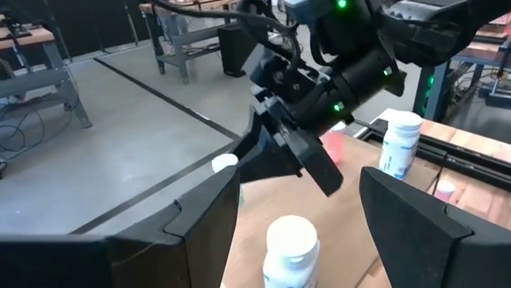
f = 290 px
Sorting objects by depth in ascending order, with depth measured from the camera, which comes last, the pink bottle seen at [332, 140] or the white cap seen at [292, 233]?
The pink bottle
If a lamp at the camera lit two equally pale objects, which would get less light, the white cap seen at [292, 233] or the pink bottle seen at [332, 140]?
The pink bottle
